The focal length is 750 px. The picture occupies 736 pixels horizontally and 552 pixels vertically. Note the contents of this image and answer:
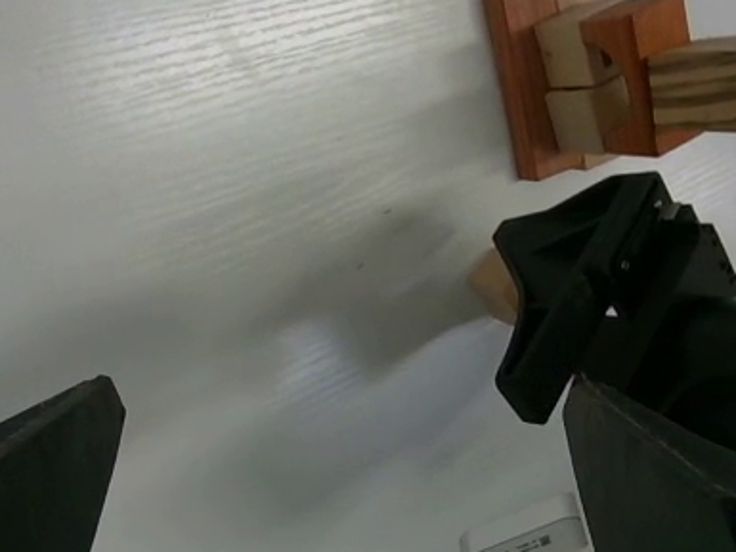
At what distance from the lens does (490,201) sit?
0.364 m

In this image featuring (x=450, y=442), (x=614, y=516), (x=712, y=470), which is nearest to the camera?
(x=712, y=470)

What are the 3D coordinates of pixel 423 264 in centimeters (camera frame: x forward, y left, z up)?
(35.3, -2.6, 0.5)

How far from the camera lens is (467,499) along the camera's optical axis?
0.393 meters

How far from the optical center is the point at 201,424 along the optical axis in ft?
1.044

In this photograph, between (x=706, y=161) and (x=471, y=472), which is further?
(x=706, y=161)

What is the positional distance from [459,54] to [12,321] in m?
0.219

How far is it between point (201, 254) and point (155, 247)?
1.9 centimetres

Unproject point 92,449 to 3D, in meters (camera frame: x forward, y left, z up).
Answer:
(0.136, 0.050, -0.032)

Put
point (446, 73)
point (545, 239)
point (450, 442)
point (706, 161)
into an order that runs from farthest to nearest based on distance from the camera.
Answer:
point (706, 161) > point (450, 442) > point (446, 73) > point (545, 239)

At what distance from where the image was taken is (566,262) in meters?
0.285

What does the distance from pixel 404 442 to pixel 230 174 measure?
0.515ft

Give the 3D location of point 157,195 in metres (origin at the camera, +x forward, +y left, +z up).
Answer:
(0.293, 0.082, 0.031)

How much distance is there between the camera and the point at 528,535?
0.742ft

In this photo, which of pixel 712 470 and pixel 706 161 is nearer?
pixel 712 470

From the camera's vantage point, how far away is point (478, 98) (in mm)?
350

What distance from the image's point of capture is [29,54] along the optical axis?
264mm

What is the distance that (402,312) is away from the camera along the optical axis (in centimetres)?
35.3

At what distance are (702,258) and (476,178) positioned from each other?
0.420ft

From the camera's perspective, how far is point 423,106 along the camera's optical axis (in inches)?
13.30

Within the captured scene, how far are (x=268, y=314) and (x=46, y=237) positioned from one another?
0.094 metres

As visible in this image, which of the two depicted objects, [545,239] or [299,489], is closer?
[545,239]

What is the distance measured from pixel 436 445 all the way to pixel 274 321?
11.3cm
